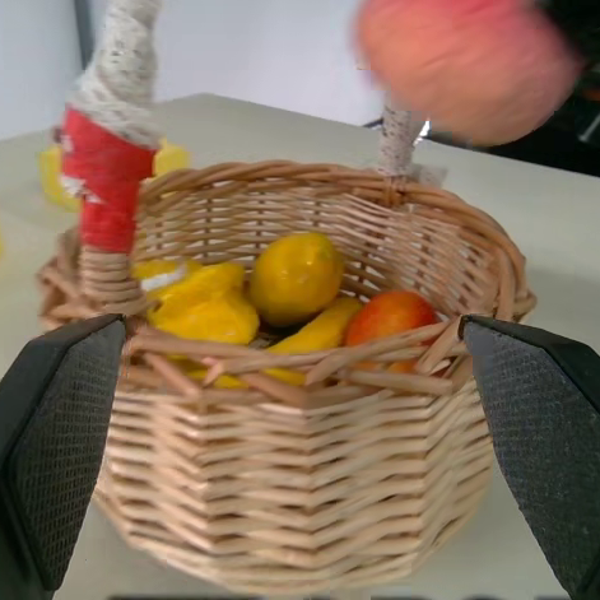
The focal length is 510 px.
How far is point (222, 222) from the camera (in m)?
0.318
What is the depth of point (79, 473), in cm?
7.6
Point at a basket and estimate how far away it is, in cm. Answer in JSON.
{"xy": [269, 485], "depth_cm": 15.9}
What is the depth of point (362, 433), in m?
0.151
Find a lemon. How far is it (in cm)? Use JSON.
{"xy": [294, 282], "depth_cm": 27.3}
